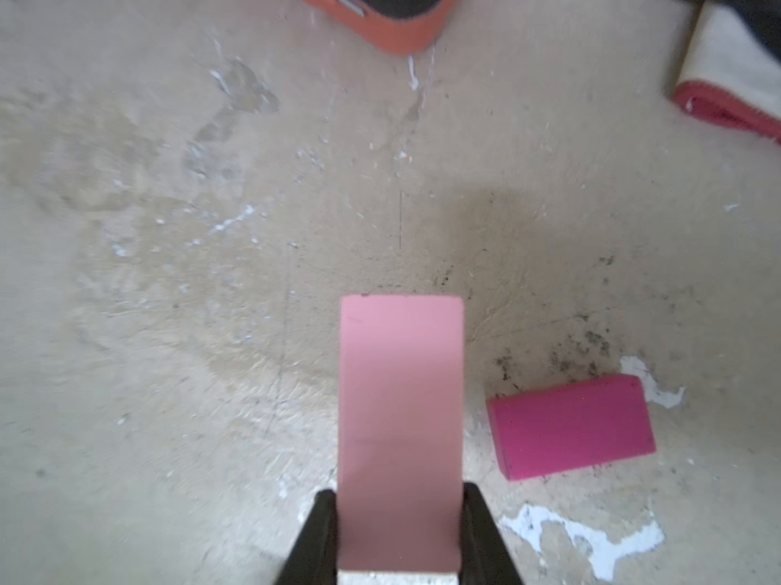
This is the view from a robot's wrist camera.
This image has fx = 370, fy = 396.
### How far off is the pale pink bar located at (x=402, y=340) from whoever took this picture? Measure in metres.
The distance between the lens and the pale pink bar located at (x=402, y=340) is 0.085 metres.

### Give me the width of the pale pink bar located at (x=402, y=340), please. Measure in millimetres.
The width across the pale pink bar located at (x=402, y=340) works out to 28 millimetres.

